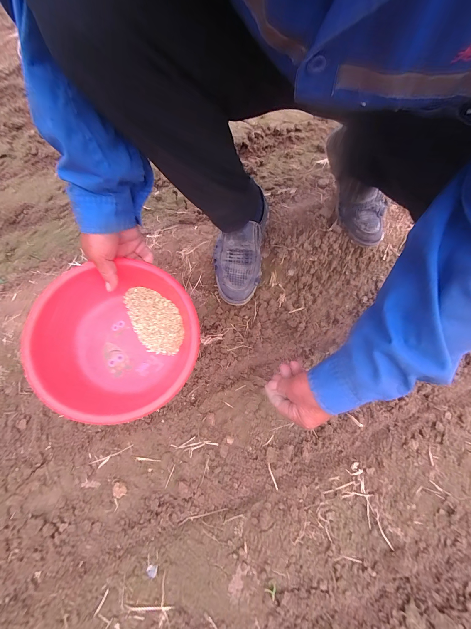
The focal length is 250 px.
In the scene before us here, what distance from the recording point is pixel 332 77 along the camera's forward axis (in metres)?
0.22

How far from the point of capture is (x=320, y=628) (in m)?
0.43

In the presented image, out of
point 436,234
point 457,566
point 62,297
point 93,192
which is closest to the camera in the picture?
point 436,234

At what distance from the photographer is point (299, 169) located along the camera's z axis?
0.78 meters

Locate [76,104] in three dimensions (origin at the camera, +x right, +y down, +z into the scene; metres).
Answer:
(-0.177, -0.233, 0.283)

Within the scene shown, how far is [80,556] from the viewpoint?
489 millimetres

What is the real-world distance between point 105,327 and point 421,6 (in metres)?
0.52

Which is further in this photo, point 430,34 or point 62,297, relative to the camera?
point 62,297

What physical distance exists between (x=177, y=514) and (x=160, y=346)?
0.34 metres

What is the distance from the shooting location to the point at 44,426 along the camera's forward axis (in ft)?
1.86

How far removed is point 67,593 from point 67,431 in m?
0.27

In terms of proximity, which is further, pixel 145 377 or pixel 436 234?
pixel 145 377

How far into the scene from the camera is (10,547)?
0.48m

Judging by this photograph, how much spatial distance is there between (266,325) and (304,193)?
400 mm

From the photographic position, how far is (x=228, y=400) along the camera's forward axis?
1.880 ft

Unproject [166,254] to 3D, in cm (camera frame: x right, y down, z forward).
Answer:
(-17.1, -14.8, 62.8)

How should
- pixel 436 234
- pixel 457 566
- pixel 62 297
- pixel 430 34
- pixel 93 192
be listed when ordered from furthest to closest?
pixel 457 566 > pixel 62 297 > pixel 93 192 > pixel 436 234 > pixel 430 34

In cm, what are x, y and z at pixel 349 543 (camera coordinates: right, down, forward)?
(21.3, 42.5, 47.5)

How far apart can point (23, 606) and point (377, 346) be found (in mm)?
755

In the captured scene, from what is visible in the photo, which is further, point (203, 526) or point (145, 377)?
point (203, 526)

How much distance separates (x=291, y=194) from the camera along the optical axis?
721 millimetres

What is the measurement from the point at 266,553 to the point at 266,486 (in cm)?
10.3

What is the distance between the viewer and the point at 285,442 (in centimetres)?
53.3
